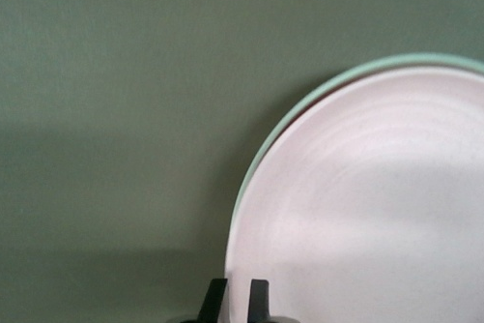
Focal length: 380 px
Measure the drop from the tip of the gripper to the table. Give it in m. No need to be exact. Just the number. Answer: 0.05
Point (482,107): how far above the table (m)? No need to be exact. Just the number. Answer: 0.03
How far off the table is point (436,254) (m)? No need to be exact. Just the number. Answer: 0.02
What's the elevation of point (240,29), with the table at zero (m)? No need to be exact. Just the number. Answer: 0.00
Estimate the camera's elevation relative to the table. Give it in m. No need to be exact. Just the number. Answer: 0.20
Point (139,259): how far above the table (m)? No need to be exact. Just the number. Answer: 0.00
